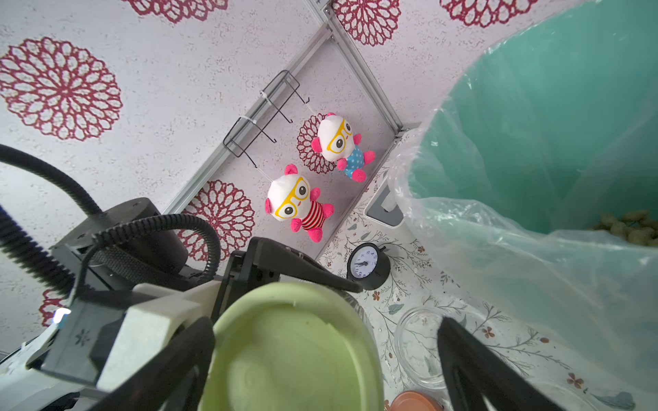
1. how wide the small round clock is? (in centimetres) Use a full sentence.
The small round clock has a width of 9.5 cm.
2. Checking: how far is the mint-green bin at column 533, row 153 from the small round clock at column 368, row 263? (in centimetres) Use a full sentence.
The 3D distance between the mint-green bin at column 533, row 153 and the small round clock at column 368, row 263 comes to 31.8 cm.
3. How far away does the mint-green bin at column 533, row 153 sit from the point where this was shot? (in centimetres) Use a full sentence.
The depth at the mint-green bin at column 533, row 153 is 27.3 cm.
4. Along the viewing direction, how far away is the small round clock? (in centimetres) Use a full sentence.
The photo places the small round clock at a depth of 48.7 cm.
